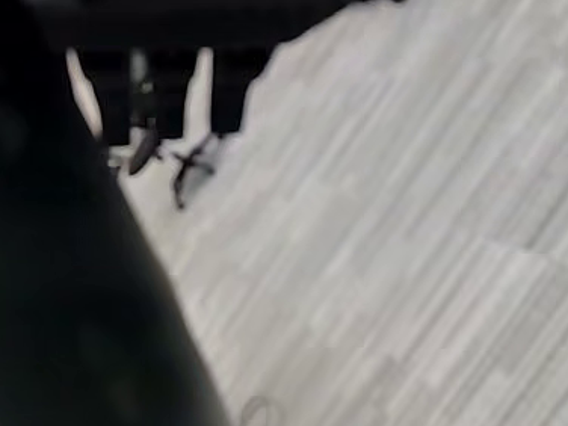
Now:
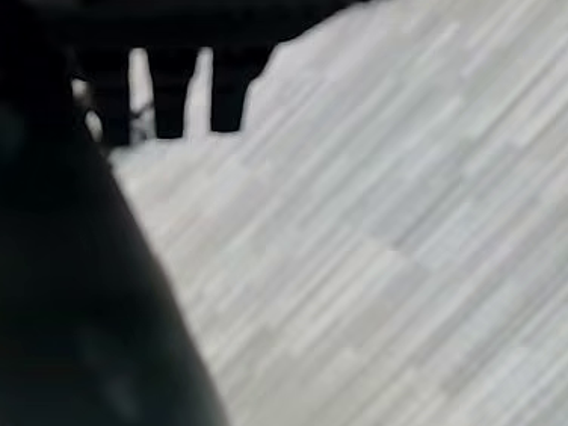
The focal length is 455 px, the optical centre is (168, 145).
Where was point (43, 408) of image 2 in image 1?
moved
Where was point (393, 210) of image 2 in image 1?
[513, 206]
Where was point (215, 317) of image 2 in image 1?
[327, 353]
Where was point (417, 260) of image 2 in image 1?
[559, 258]
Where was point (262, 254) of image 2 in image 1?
[367, 276]
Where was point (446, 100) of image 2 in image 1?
[545, 73]
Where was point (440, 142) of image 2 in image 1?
[551, 121]
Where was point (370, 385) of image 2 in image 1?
[536, 413]
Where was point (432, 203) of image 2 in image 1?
[560, 190]
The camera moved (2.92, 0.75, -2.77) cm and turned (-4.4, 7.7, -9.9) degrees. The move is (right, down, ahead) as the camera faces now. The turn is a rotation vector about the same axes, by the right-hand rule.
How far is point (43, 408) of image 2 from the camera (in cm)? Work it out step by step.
In image 1: it moved, so can't triangulate
Depth by eye ≈ 9.2 cm
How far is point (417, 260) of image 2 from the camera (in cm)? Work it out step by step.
In image 1: (559, 258)
Lens distortion: small
With the camera's turn undone = (559, 258) rotated by (4.4, -7.7, 9.9) degrees = (439, 266)
Disparity in x = 439 - 417 = 22 px
Pixels from centre = 439 - 168 = 271 px
Depth = (focal length · move right - pixels from centre · move ahead) / disparity = (455 · 2.92 - 271 · (-2.77)) / 22 = (1328.6 - (-750.67)) / 22 = 2079.27 / 22 = 94.5 cm
